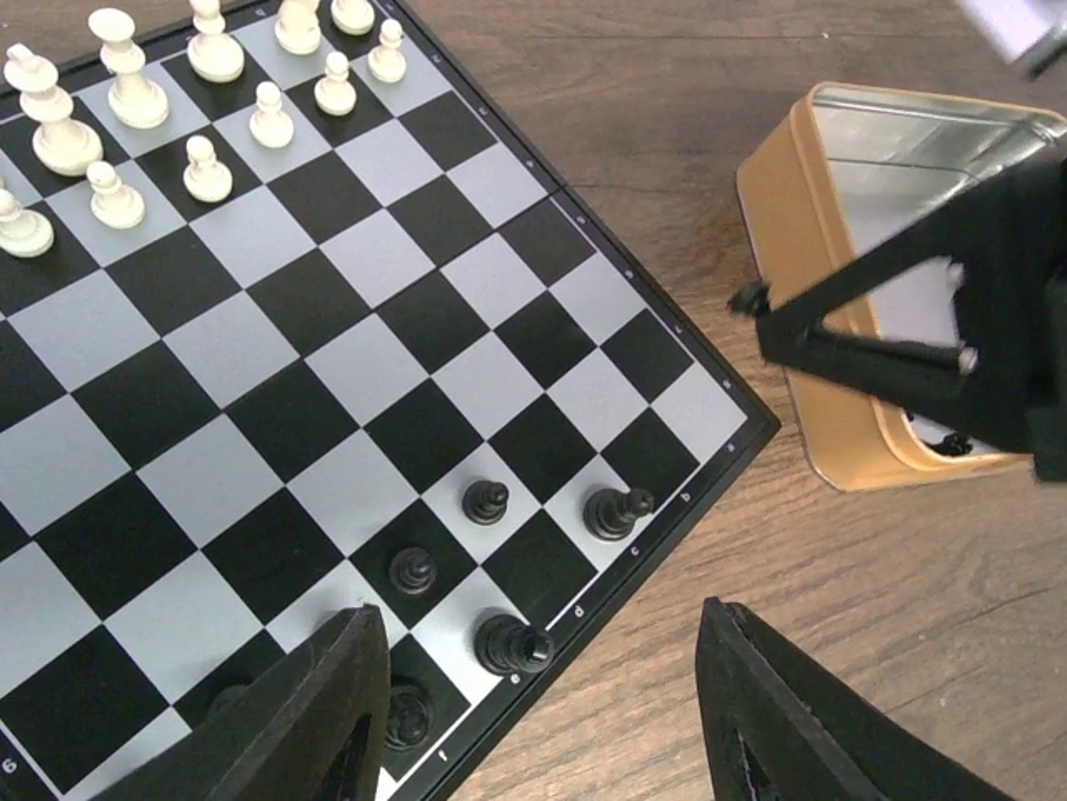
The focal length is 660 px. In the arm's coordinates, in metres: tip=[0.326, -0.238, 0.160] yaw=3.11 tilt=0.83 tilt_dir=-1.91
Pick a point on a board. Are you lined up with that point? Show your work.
Board: at (260, 384)
Spot straight below the gripper: (421, 643)
Offset right in the picture ≈ -0.059 m
Offset up in the picture ≈ 0.084 m
Picture right, in the arm's axes = (cos(yaw), sin(yaw)) = (cos(3.11), sin(3.11)) = (-1.000, 0.032)
Picture up, in the arm's axes = (-sin(yaw), cos(yaw)) = (-0.032, -1.000)
Move = offset right · picture right + offset up · picture up = -0.059 · (-1.000, 0.032) + 0.084 · (-0.032, -1.000) = (0.056, -0.086) m
New position = tip + move = (0.326, -0.238) + (0.056, -0.086) = (0.382, -0.324) m
Distance to move = √(0.056² + (-0.086)²) = 0.103 m
Lined up (within 0.02 m)? 0.103 ≥ 0.02, so no
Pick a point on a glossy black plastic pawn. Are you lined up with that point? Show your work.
Glossy black plastic pawn: at (487, 496)
Spot straight below the gripper: (421, 643)
Offset right in the picture ≈ 0.018 m
Offset up in the picture ≈ 0.047 m
Picture right, in the arm's axes = (cos(yaw), sin(yaw)) = (cos(3.11), sin(3.11)) = (-1.000, 0.032)
Picture up, in the arm's axes = (-sin(yaw), cos(yaw)) = (-0.032, -1.000)
Move = offset right · picture right + offset up · picture up = 0.018 · (-1.000, 0.032) + 0.047 · (-0.032, -1.000) = (-0.020, -0.046) m
New position = tip + move = (0.326, -0.238) + (-0.020, -0.046) = (0.306, -0.284) m
Distance to move = √((-0.020)² + (-0.046)²) = 0.050 m
Lined up (within 0.02 m)? 0.050 ≥ 0.02, so no
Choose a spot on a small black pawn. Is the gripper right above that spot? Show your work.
Small black pawn: at (612, 509)
Spot straight below the gripper: (421, 643)
Offset right in the picture ≈ 0.063 m
Offset up in the picture ≈ 0.044 m
Picture right, in the arm's axes = (cos(yaw), sin(yaw)) = (cos(3.11), sin(3.11)) = (-1.000, 0.032)
Picture up, in the arm's axes = (-sin(yaw), cos(yaw)) = (-0.032, -1.000)
Move = offset right · picture right + offset up · picture up = 0.063 · (-1.000, 0.032) + 0.044 · (-0.032, -1.000) = (-0.064, -0.042) m
New position = tip + move = (0.326, -0.238) + (-0.064, -0.042) = (0.262, -0.280) m
Distance to move = √((-0.064)² + (-0.042)²) = 0.077 m
Lined up (within 0.02 m)? 0.077 ≥ 0.02, so no
